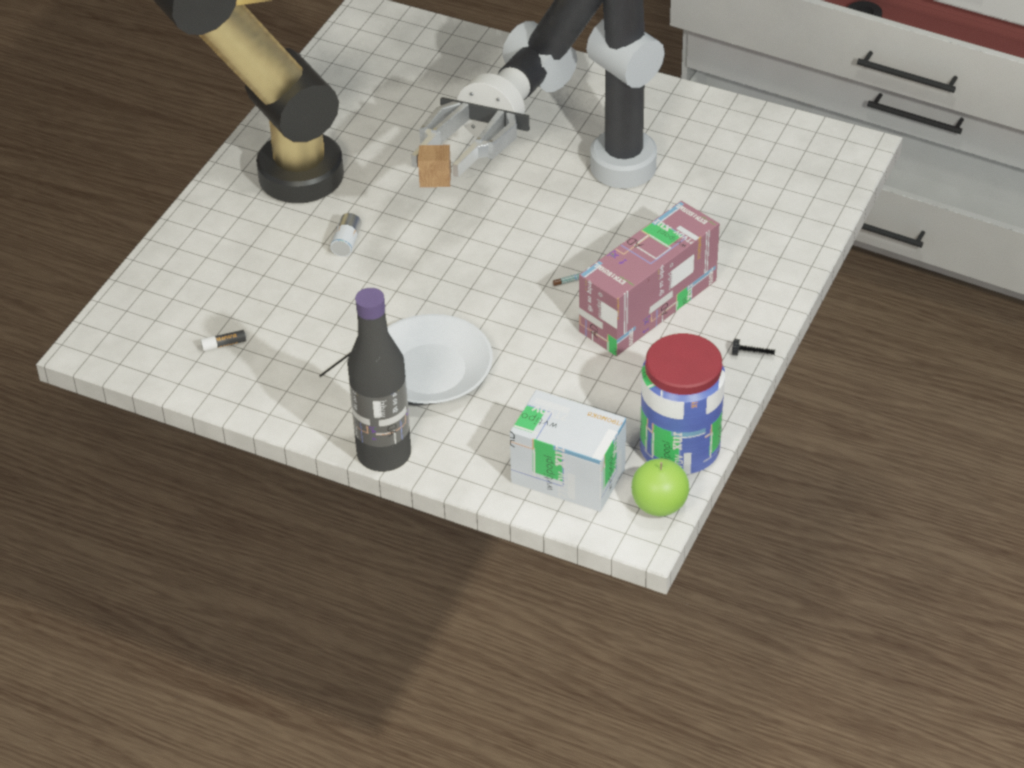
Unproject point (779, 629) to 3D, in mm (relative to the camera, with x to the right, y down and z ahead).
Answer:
(407, 374, 3496)

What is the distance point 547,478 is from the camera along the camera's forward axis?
7.950 ft

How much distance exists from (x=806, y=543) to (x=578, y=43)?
1.334 m

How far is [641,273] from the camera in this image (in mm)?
2547

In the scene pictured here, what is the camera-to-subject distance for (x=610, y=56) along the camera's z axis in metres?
2.659

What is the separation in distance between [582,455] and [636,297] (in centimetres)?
25.3

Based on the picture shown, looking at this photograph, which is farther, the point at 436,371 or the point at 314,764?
the point at 314,764

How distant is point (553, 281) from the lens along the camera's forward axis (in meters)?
2.663

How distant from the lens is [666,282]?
8.469ft

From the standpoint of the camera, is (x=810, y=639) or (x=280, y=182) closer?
(x=280, y=182)

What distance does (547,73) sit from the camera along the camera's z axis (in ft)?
8.961

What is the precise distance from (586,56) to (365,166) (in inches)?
13.70

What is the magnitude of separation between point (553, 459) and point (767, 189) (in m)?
0.561

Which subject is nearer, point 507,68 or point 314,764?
point 507,68

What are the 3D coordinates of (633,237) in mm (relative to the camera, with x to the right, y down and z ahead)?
(137, -165, 2588)

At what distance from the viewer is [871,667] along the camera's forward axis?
11.292 ft

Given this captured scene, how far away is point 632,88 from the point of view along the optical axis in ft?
8.837
